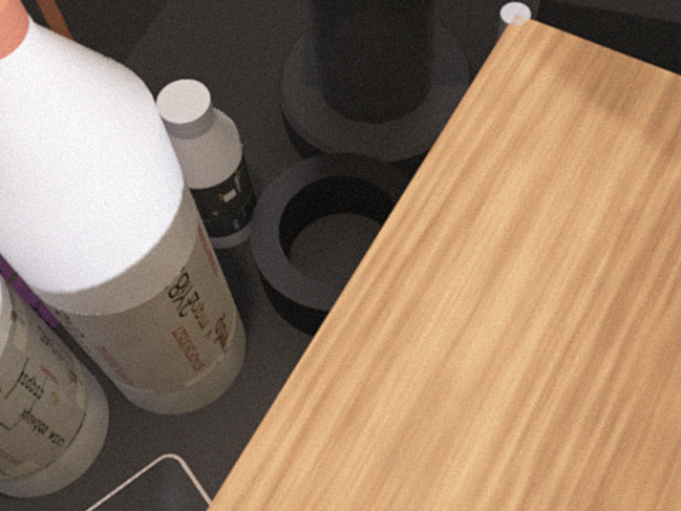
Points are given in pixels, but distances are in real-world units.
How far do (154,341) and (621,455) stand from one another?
241 millimetres

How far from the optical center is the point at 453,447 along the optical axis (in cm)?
29.1

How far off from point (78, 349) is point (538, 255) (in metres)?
0.345

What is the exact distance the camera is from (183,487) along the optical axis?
0.508 m

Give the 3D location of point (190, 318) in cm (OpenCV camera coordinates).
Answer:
(-7.6, 3.2, 44.4)

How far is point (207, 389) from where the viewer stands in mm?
521

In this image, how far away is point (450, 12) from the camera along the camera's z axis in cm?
67.3

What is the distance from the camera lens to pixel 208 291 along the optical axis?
451mm

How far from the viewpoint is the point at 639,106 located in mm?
349

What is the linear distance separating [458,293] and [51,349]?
238mm

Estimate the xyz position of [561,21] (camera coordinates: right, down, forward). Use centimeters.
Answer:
(14.1, -14.9, 55.7)

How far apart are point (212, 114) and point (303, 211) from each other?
0.352 ft

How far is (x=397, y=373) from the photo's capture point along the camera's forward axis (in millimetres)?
304

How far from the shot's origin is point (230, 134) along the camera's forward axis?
0.513 metres

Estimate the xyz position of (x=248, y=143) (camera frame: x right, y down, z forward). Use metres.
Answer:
(-0.066, -0.081, 0.627)

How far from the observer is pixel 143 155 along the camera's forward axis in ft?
1.117
